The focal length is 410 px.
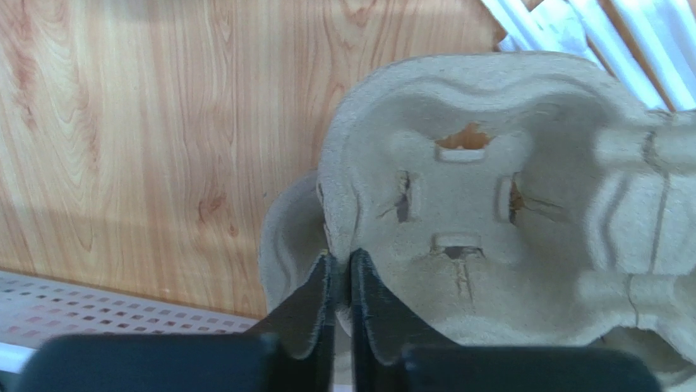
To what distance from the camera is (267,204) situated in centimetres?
25.0

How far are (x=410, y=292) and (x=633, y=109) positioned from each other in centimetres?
10.5

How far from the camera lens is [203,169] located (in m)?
0.247

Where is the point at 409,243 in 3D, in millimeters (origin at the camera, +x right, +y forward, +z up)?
(29, 196, -23)

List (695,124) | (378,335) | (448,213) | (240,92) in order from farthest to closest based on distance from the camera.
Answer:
(240,92) > (448,213) > (695,124) > (378,335)

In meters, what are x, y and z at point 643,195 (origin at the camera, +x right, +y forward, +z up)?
(0.097, 0.133, 0.000)

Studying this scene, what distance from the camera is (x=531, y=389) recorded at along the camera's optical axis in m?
0.030

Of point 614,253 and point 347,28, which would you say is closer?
point 614,253

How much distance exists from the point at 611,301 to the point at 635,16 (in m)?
0.133

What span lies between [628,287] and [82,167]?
11.61 inches

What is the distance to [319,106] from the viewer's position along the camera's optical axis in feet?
0.745

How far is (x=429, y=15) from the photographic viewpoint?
206 millimetres

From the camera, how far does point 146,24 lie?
22.3 centimetres

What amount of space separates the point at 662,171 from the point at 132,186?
0.268 meters

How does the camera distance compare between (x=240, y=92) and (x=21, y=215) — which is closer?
(x=240, y=92)

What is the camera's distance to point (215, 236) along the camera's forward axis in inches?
10.31

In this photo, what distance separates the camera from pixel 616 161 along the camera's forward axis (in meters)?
0.140

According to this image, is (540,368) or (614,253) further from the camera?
(614,253)

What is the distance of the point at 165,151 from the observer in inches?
9.69

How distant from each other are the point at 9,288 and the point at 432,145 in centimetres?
27.4

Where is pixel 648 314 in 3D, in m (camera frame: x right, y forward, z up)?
(0.109, 0.145, -0.043)

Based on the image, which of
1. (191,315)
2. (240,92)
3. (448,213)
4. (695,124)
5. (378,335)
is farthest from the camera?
(191,315)

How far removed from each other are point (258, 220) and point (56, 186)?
0.441ft
